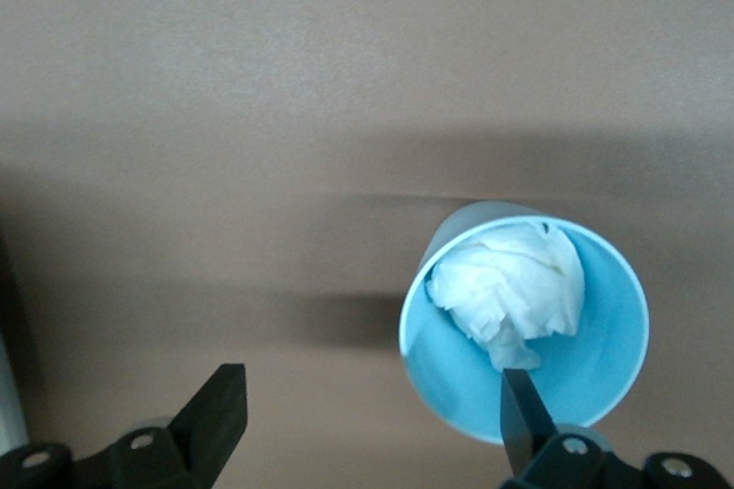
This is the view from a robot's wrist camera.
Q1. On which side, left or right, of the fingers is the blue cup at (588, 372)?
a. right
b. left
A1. a.

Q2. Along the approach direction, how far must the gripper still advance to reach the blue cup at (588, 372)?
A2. 8 millimeters

